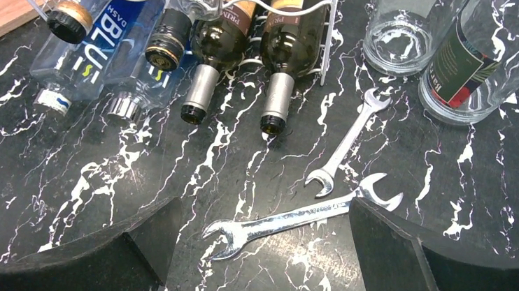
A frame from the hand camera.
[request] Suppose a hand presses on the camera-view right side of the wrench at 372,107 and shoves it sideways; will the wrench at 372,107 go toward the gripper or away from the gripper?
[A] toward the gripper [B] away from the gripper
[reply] A
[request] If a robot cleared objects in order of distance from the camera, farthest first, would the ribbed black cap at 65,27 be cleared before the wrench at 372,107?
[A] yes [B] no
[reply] B
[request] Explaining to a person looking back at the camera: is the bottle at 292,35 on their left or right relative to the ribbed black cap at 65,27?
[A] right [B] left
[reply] B
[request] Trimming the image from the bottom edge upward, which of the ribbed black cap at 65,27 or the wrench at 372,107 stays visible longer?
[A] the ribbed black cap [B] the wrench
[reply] A
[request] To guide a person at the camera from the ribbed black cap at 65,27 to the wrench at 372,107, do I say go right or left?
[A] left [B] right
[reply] B
